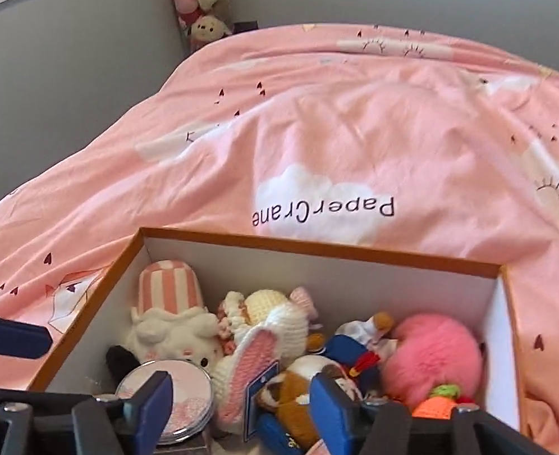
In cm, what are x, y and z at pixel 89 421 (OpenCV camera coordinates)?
(-4.2, 4.2, 7.9)

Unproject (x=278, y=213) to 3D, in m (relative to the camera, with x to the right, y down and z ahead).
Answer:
(-0.001, -0.016, 0.470)

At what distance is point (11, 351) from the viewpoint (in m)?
0.15

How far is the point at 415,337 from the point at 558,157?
14.92 inches

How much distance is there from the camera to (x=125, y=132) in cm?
73.0

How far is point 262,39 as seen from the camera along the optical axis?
99.1cm

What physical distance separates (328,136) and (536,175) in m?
0.28

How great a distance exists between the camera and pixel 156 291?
1.051ft

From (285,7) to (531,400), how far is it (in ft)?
6.46

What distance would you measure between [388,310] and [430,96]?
1.136 ft

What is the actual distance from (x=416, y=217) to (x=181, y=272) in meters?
0.23

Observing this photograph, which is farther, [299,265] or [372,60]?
[372,60]

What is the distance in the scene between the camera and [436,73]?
72.2cm

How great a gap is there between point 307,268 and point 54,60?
4.858ft

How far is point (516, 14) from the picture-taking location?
54.99 inches

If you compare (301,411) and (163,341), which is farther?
(163,341)

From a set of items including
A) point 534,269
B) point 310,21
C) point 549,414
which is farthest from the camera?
point 310,21

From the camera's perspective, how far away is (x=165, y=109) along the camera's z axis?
784mm

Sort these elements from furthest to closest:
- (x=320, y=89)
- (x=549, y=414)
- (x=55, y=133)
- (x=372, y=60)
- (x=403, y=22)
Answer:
(x=403, y=22)
(x=55, y=133)
(x=372, y=60)
(x=320, y=89)
(x=549, y=414)

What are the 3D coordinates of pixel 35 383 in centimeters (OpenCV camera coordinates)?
(-15.7, 9.7, 22.4)

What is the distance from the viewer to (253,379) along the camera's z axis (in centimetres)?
26.6

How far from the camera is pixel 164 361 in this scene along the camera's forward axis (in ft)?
0.95

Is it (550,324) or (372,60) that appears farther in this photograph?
(372,60)
